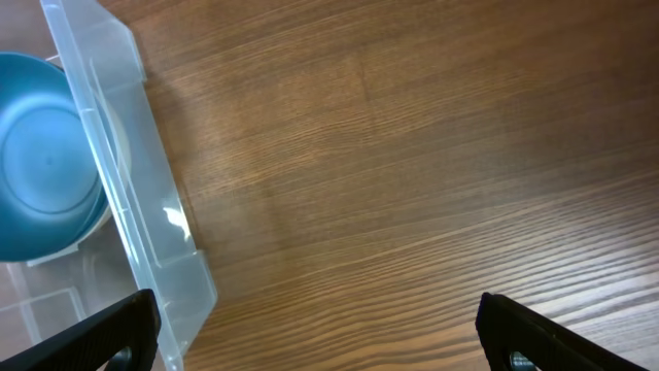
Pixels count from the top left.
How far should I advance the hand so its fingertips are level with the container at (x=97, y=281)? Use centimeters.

24.1 centimeters

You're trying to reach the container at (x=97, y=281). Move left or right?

Left

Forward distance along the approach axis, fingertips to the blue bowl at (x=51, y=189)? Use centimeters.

26.1 centimeters

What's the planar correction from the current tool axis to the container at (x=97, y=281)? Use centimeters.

27.8 centimeters left, 20.1 centimeters down

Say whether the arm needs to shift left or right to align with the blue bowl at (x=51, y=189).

Left

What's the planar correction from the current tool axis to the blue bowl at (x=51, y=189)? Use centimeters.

30.9 centimeters left, 8.7 centimeters down

